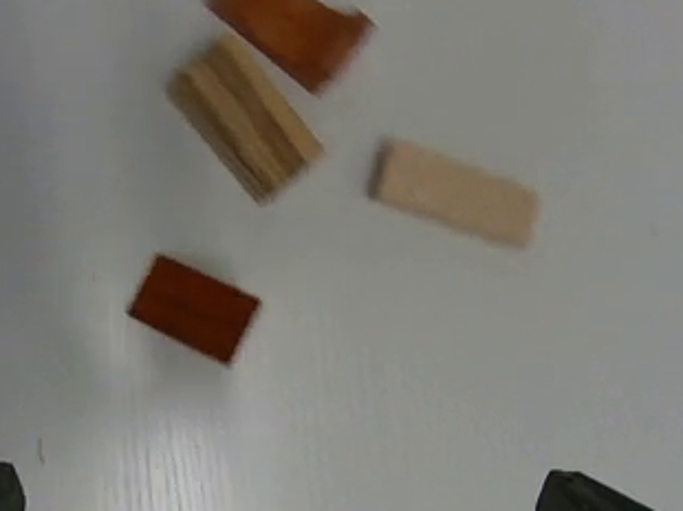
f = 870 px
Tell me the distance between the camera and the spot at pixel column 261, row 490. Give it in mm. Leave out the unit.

369

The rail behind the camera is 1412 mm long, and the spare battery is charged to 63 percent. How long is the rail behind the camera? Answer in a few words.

1412 mm

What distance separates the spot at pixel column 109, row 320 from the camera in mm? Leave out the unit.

354

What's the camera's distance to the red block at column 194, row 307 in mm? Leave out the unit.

347

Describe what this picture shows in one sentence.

Four wooden pieces in different shades lie on a pale surface, with the tips of a gripper just visible at the bottom corners.

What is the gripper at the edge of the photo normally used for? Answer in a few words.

Grasping and holding objects

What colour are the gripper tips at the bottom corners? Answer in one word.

Black

